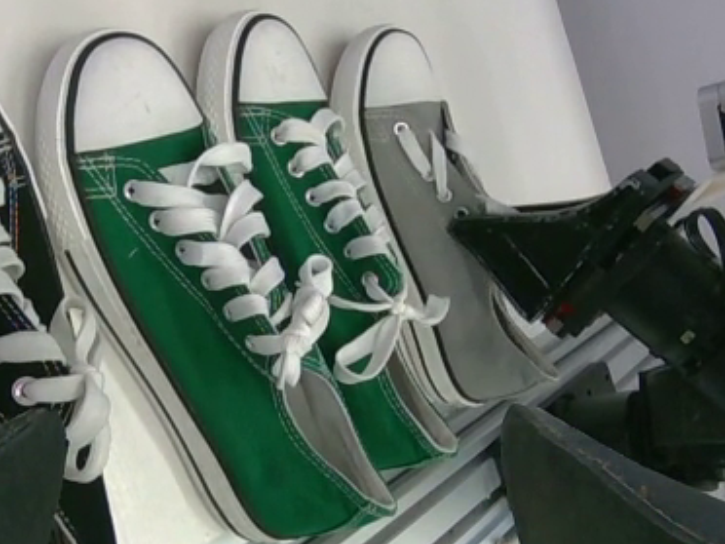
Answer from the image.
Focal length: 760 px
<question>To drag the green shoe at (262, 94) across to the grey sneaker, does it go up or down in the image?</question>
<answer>down</answer>
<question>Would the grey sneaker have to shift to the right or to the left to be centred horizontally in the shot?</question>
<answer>left</answer>
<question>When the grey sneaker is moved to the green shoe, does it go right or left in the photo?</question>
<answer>left</answer>
